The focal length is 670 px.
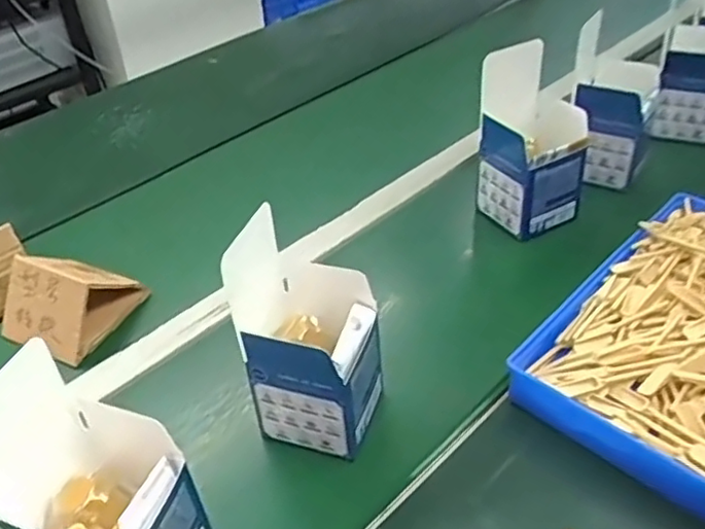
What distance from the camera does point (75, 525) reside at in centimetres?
40.1

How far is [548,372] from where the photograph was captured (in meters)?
0.549

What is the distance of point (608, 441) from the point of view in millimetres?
495

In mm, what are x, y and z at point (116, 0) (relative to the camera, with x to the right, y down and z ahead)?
(-926, -1033, 2536)

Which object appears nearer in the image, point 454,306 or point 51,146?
point 454,306

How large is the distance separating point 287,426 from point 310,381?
0.067 meters

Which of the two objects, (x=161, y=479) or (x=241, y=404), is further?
(x=241, y=404)

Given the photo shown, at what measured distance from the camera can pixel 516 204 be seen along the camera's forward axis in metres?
0.706

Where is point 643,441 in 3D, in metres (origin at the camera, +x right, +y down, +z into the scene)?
(0.202, 0.123, 0.482)

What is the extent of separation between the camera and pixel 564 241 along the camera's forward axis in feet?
2.453

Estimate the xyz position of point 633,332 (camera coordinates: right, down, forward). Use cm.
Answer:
(23.0, 5.6, 56.6)

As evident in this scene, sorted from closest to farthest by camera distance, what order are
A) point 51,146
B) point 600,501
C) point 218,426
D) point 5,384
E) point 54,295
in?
point 5,384 < point 600,501 < point 218,426 < point 54,295 < point 51,146

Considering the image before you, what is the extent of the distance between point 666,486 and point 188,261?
745mm

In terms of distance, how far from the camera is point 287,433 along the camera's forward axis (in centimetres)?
53.1

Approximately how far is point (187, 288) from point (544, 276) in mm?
542

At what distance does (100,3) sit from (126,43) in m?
0.651

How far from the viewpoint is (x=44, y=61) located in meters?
2.019

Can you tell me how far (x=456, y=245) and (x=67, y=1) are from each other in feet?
5.332

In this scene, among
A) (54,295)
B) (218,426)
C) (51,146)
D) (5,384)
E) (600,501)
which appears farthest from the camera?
(51,146)

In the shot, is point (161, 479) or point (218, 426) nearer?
point (161, 479)

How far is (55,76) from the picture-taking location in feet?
6.937

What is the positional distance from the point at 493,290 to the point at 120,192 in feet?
1.783

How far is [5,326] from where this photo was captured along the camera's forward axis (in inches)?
25.71
